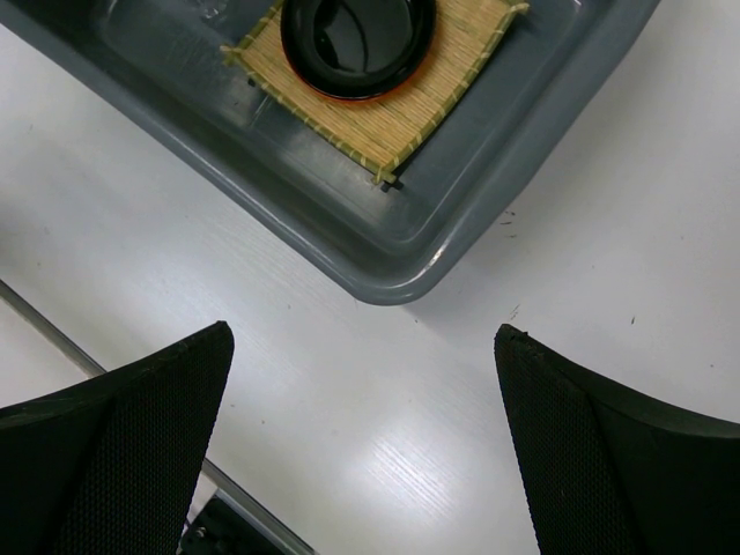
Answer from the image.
Query: How far from the spot at <257, 61> is the spot at <154, 264> in cm? Return JSON.
Result: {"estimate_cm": 24.6}
Query: What's the z-distance of the spot at <222, 161> from the camera in cm? Return JSON.
Result: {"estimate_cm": 34.4}
Query: Tell me how far into the scene the spot at <287, 337> sits, measured from the camera. In cm, please. Return JSON.
Result: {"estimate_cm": 48.5}
Query: between the spot at <630, 21> and the spot at <695, 52> which is further from camera
Return JSON.
Result: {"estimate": "spot at <695, 52>"}
Query: So how far away from us is the spot at <154, 264> in this picture in cm? Return JSON.
Result: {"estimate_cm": 50.5}
